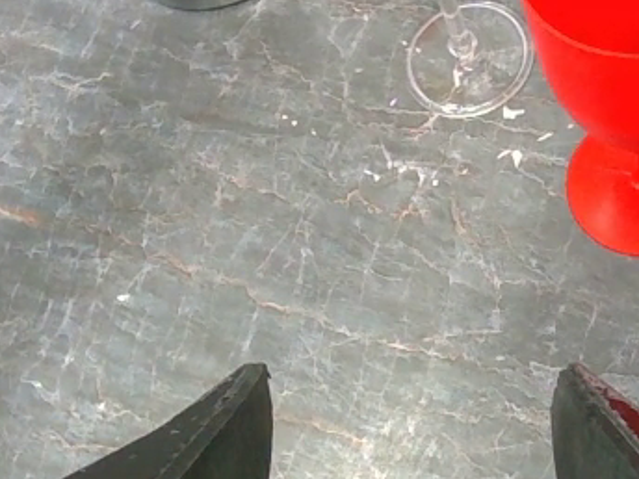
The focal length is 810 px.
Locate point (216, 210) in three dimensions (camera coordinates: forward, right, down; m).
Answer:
(0.444, -0.053, -0.015)

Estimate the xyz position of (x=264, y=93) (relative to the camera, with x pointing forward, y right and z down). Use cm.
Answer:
(46.0, -2.8, -8.1)

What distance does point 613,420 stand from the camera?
104 mm

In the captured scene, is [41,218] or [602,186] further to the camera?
[41,218]

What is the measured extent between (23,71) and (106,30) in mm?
60

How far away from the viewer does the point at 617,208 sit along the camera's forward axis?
358 millimetres

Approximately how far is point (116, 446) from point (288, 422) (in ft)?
0.31

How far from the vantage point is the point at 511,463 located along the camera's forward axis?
1.121 feet

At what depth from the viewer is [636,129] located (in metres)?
0.25

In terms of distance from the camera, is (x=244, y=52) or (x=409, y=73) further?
(x=244, y=52)

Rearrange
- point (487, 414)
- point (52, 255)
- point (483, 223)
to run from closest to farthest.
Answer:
point (487, 414), point (483, 223), point (52, 255)

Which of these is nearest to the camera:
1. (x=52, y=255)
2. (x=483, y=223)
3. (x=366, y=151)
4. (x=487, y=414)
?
(x=487, y=414)

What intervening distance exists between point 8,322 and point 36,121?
0.413 ft

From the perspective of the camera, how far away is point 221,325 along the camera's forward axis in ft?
1.37

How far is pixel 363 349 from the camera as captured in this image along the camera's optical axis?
1.266 feet

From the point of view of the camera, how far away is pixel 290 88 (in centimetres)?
45.5

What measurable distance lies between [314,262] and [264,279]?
2.8 centimetres

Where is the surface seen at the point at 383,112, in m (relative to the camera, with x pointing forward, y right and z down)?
(0.428, 0.035, -0.067)

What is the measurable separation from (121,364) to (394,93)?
0.20 m

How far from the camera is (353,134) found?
0.43 meters

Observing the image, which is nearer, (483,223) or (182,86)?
(483,223)

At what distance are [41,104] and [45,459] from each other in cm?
21.6

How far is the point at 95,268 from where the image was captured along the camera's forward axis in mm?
460
